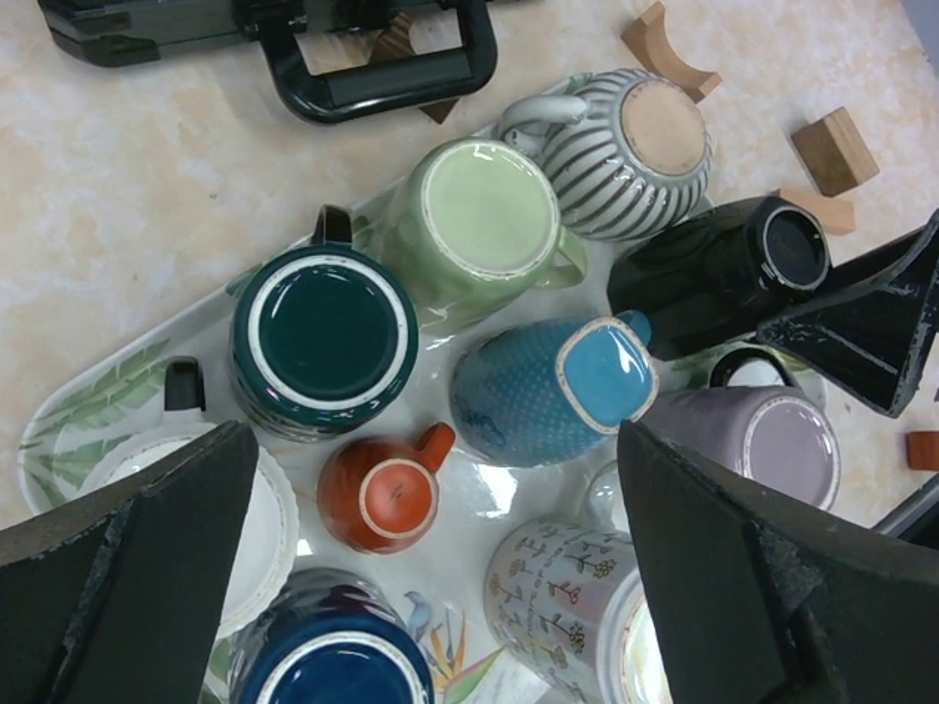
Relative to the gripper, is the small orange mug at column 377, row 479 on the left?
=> Yes.
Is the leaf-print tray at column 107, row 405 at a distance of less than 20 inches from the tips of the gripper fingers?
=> Yes.
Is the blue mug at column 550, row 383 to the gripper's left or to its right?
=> I'd say right.
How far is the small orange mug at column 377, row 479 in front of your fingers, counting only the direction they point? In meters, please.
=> 0.069 meters more.
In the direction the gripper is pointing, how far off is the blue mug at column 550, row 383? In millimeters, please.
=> Approx. 98 millimeters.
